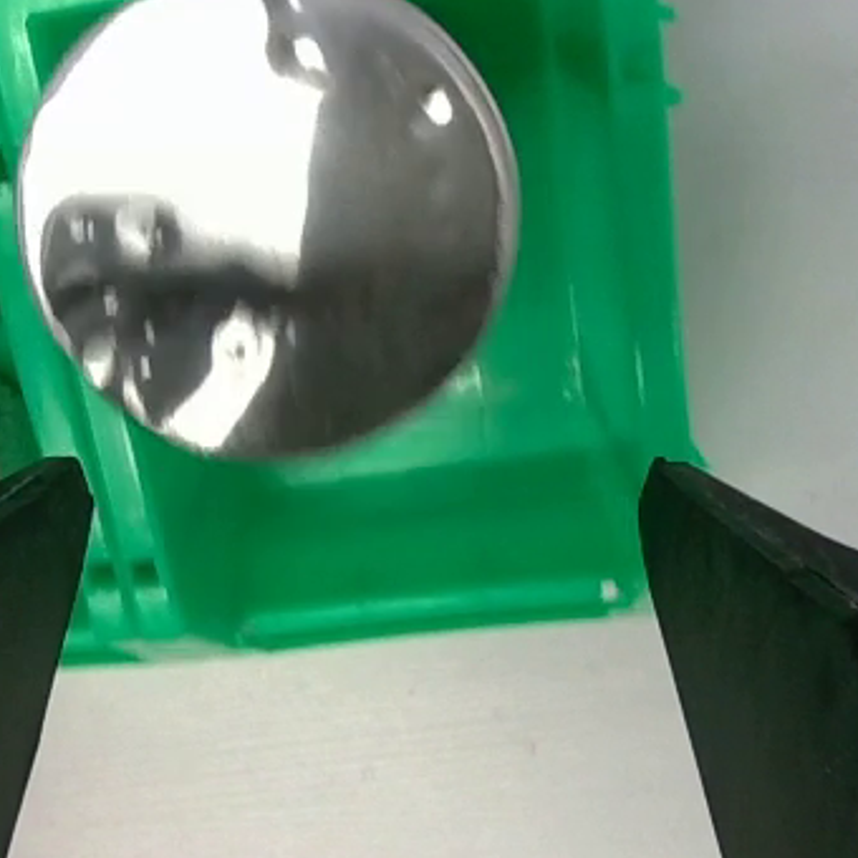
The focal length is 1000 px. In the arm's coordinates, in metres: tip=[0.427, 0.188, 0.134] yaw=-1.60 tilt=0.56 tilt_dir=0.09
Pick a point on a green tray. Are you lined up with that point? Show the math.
Green tray: at (485, 511)
Spot straight below the gripper: (399, 281)
Gap right in the picture ≈ 0.024 m
Gap up in the picture ≈ -0.064 m
Picture right, in the arm's axes = (cos(yaw), sin(yaw)) = (cos(-1.60), sin(-1.60)) = (-0.029, -1.000)
Picture up, in the arm's axes = (-sin(yaw), cos(yaw)) = (1.000, -0.029)
Move = gap right · picture right + gap up · picture up = 0.024 · (-0.029, -1.000) + (-0.064) · (1.000, -0.029) = (-0.065, -0.022) m
Target = tip + move = (0.427, 0.188) + (-0.065, -0.022) = (0.362, 0.166) m
Distance to move = √((-0.065)² + (-0.022)²) = 0.069 m
Lined up (within 0.02 m)? 0.069 ≥ 0.02, so no
